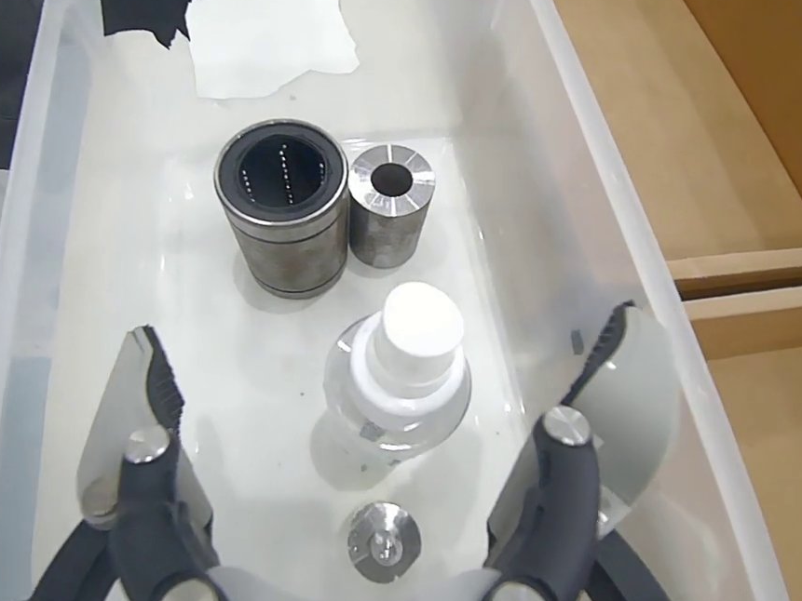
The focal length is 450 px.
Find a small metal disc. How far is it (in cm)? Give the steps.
Position in the image: (382, 541)
Endpoints: (354, 568), (409, 513)
Apparent size = √((409 − 354)² + (568 − 513)²) = 78 px
True size ≈ 3.1 cm
Distance from the camera = focal length × true size ÷ apparent size = 450 × 3.1 ÷ 78 = 17.9 cm
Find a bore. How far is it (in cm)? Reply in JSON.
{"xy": [392, 179], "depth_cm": 19.9}
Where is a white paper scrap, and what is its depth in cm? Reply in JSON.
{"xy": [273, 36], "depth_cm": 19.8}
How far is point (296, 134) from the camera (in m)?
0.178
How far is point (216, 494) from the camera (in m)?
0.194
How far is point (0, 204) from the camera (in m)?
0.899
